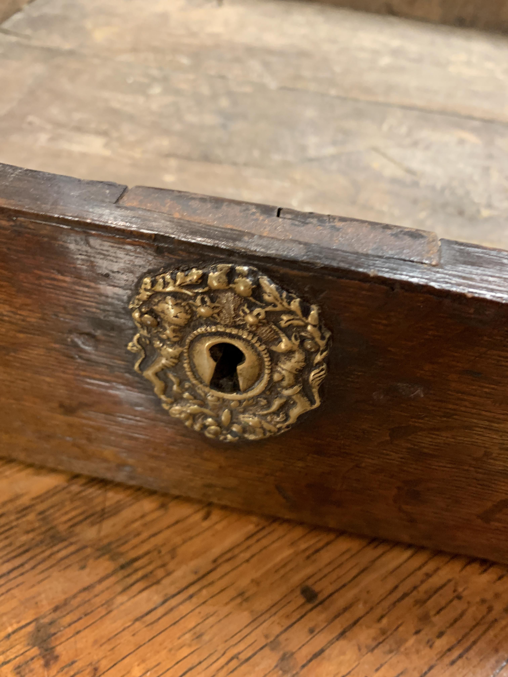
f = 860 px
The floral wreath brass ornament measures four centimetres across.
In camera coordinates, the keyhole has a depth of twenty centimetres.
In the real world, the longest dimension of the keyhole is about one centimetre.
